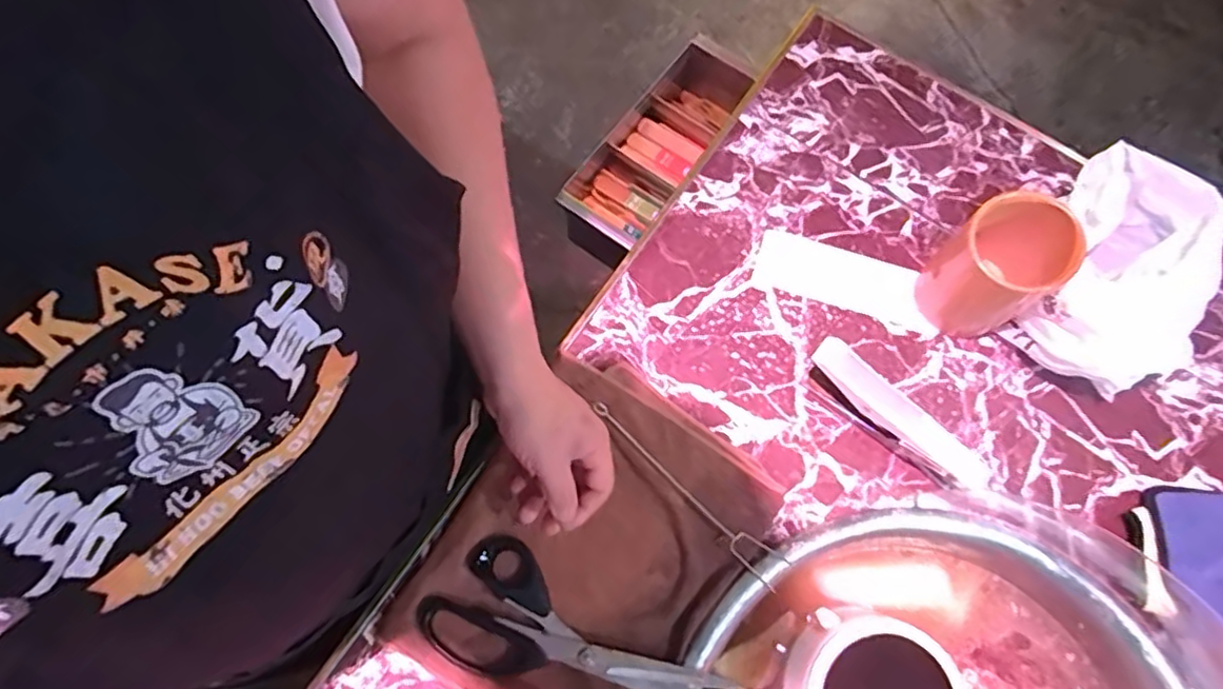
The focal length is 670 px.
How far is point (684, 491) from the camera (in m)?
0.562
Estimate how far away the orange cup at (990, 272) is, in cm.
57.3
